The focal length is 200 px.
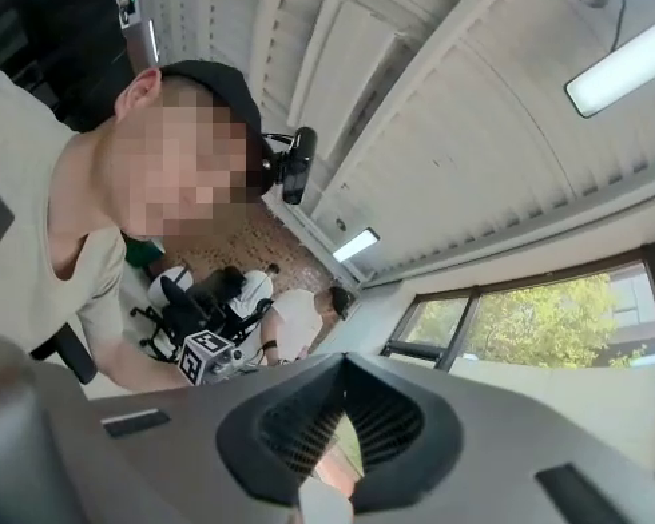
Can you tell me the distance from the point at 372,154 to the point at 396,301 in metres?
1.962

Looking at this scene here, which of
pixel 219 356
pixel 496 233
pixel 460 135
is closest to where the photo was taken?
pixel 219 356

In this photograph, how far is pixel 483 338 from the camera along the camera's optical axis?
55.52 inches

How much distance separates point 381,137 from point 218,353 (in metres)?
2.120

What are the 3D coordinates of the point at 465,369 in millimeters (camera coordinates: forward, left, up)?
(1340, -1120, -901)

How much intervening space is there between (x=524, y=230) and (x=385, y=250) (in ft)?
6.441

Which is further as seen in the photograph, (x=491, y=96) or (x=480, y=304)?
(x=480, y=304)

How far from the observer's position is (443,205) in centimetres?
181.5

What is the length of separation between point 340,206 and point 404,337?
82.75 inches

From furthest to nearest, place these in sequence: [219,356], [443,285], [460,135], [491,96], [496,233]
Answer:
1. [443,285]
2. [496,233]
3. [460,135]
4. [491,96]
5. [219,356]

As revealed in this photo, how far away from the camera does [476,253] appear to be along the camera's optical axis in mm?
1702

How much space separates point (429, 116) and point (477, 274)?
156.4 cm

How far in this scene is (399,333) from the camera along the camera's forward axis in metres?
2.542

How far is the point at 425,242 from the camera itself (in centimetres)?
234.9

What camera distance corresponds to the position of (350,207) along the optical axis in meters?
2.889

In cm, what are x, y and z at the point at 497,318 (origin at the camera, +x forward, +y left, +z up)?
(141.0, -149.2, -51.9)

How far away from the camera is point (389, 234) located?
8.913 ft

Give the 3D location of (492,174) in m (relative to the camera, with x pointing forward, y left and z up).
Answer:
(1.262, -1.339, 0.712)

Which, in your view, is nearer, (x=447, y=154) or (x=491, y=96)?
(x=491, y=96)

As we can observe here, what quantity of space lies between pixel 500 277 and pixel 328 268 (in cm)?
307.2

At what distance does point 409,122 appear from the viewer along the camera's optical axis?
1.451 m

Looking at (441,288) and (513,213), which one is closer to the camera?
(513,213)

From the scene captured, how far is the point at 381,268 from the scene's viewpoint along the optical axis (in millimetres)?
3483
